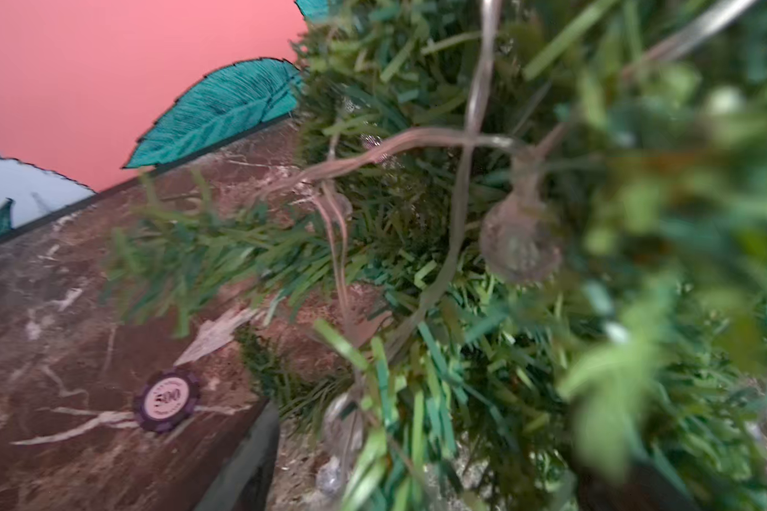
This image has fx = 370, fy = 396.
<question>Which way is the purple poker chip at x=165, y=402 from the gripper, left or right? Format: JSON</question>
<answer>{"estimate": "left"}</answer>
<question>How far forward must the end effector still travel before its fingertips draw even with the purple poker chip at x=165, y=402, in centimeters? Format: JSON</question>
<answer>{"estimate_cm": 11.2}</answer>
